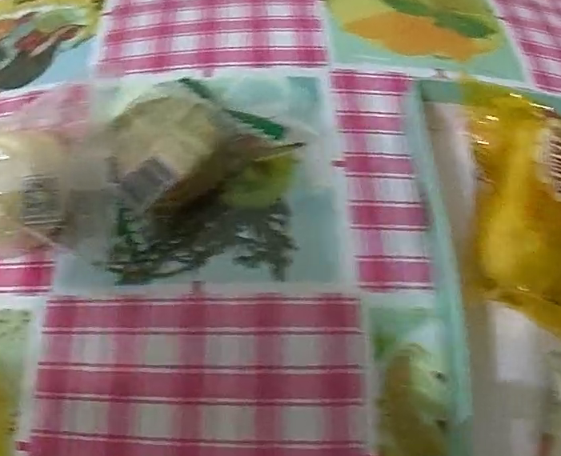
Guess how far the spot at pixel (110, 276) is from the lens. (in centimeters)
Maybe 18.8 cm.

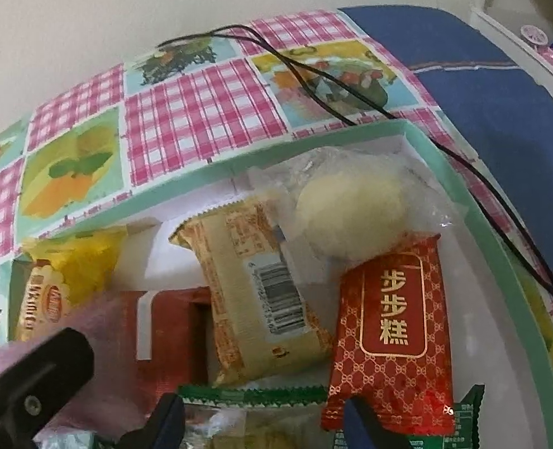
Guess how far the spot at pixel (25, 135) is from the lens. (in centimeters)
Maybe 31.6 cm.

